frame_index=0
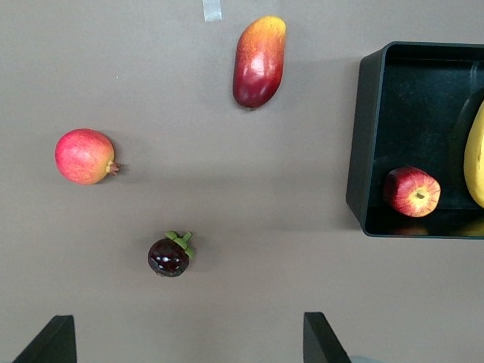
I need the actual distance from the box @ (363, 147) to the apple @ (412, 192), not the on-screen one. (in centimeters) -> The Euclidean distance from the box @ (363, 147) to the apple @ (412, 192) measures 9 cm.
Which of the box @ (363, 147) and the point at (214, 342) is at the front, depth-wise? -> Looking at the box @ (363, 147) and the point at (214, 342), the camera sits closer to the box @ (363, 147).
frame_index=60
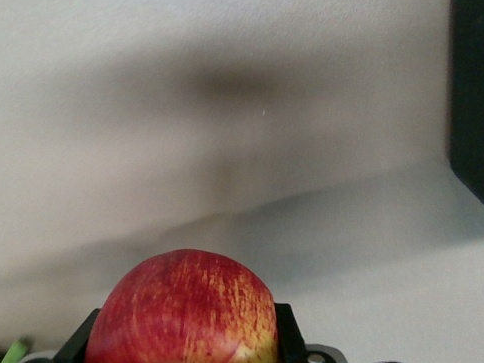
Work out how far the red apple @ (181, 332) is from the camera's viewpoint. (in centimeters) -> The distance from the camera to the red apple @ (181, 332) is 12 cm.
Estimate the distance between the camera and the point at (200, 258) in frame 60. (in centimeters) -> The point at (200, 258) in frame 60 lies at roughly 15 cm from the camera.
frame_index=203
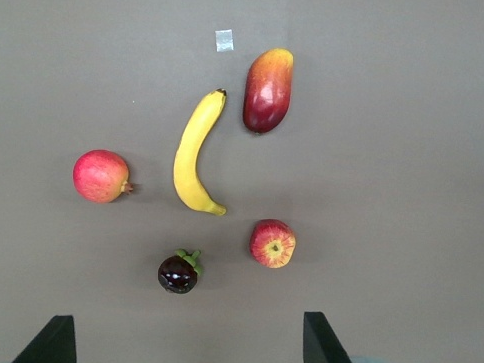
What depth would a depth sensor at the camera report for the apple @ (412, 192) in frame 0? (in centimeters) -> By my estimate, the apple @ (412, 192) in frame 0 is 54 cm from the camera.
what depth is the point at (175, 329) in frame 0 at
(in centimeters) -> Measured from the camera, the point at (175, 329) in frame 0 is 64 cm away.
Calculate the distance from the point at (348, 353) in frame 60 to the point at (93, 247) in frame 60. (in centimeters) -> The direct distance between the point at (348, 353) in frame 60 and the point at (93, 247) in frame 60 works out to 16 cm.
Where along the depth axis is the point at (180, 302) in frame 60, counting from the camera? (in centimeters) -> The range from the camera to the point at (180, 302) in frame 60 is 12 cm.
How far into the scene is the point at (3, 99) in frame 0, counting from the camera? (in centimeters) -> From where the picture was taken, the point at (3, 99) in frame 0 is about 53 cm away.
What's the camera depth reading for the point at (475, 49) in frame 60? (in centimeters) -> Seen from the camera, the point at (475, 49) in frame 60 lies at a depth of 14 cm.
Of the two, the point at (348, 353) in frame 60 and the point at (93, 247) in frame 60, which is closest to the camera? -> The point at (348, 353) in frame 60 and the point at (93, 247) in frame 60 differ in depth, and the closer of them is the point at (93, 247) in frame 60.
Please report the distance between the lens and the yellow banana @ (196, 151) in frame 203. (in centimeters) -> The distance between the lens and the yellow banana @ (196, 151) in frame 203 is 56 cm.
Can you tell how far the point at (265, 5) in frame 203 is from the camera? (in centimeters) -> The range from the camera to the point at (265, 5) in frame 203 is 56 cm.
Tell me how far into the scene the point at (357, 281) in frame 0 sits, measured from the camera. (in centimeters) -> The depth of the point at (357, 281) in frame 0 is 64 cm.
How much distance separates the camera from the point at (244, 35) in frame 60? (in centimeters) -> The range from the camera to the point at (244, 35) in frame 60 is 15 cm.
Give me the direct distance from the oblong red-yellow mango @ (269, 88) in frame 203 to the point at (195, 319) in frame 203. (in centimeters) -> Going straight from the oblong red-yellow mango @ (269, 88) in frame 203 to the point at (195, 319) in frame 203 covers 40 cm.
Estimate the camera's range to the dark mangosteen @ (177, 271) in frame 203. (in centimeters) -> The range from the camera to the dark mangosteen @ (177, 271) in frame 203 is 57 cm.
